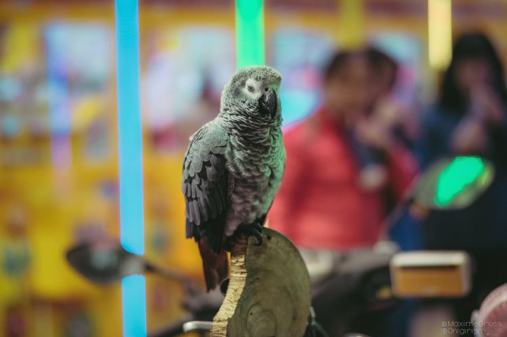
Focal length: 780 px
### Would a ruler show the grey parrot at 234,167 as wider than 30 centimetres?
no

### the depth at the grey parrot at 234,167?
Roughly 101.7 centimetres from the viewpoint.

